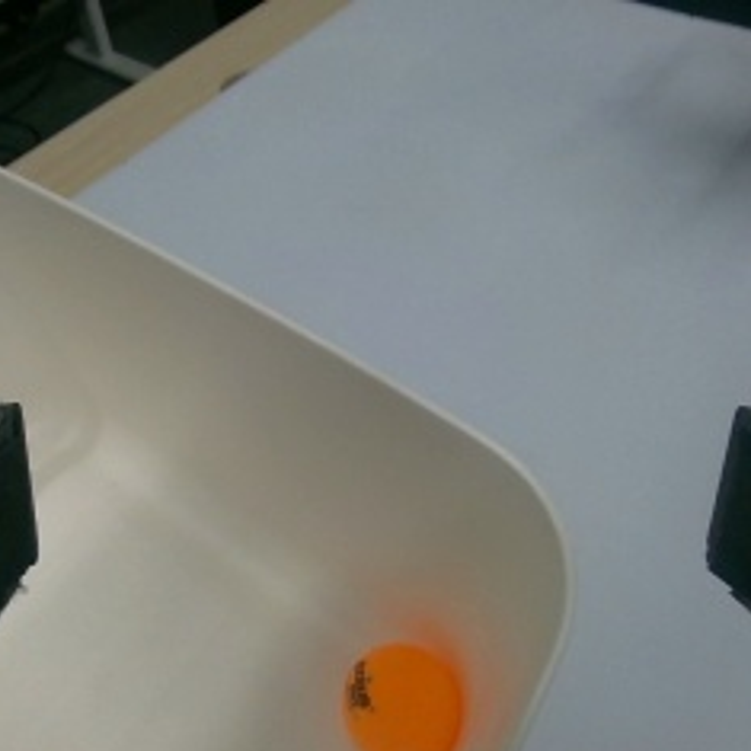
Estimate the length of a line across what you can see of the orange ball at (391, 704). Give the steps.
True size ~ 4.3 cm
Opposite edges: (343, 704), (461, 704)
Apparent size = 461 - 343 = 118 px
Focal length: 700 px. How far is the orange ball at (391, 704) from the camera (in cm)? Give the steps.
Distance from the camera = focal length * true size / apparent size = 700 * 4.3 / 118 = 25.5 cm
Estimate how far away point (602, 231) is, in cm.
42.4
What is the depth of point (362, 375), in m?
0.173
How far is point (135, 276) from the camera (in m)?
0.219
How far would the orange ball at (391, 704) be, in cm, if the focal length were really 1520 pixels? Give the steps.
Distance from the camera = focal length * true size / apparent size = 1520 * 4.3 / 118 = 55.4 cm
